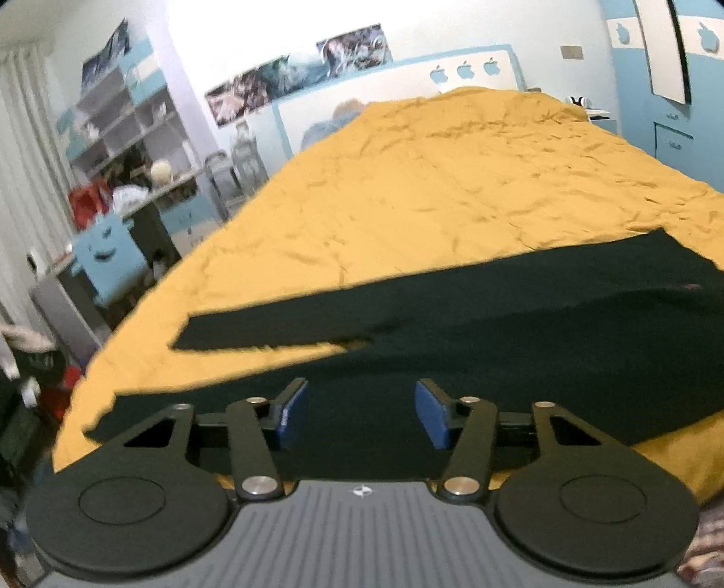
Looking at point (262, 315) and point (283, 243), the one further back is point (283, 243).
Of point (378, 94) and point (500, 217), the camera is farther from point (378, 94).
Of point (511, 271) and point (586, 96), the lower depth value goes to point (511, 271).
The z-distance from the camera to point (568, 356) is 277 mm.
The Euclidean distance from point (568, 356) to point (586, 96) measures 2256 mm.
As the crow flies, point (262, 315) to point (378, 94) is 1745 mm.
